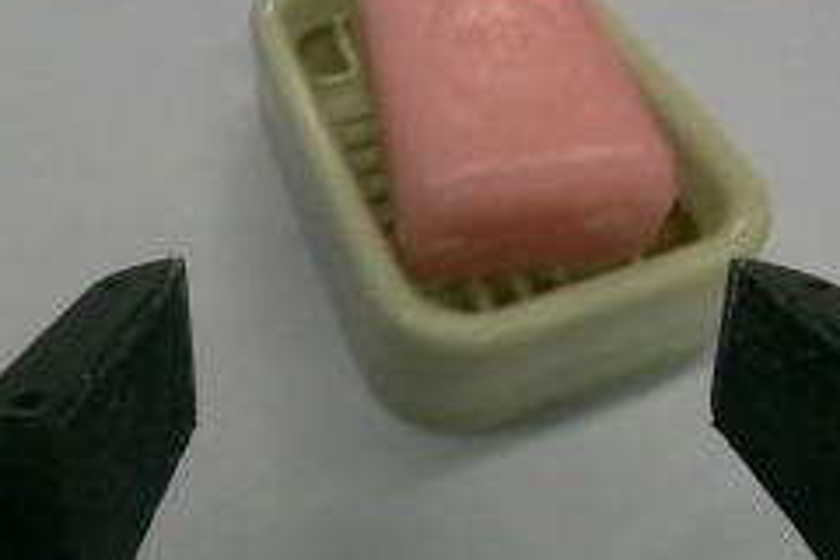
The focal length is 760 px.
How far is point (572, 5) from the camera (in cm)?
16.4
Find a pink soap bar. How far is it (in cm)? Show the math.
Pixel: (509, 110)
Opposite edges: (384, 138), (638, 88)
Size in pixels = sqrt((638 - 384)^2 + (138 - 88)^2) = 259 px
Physical size: about 5.1 cm
Distance from the camera = focal length * physical size / size in pixels = 760 * 5.1 / 259 = 15.0 cm
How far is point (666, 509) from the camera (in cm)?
14.4
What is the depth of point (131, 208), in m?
0.192
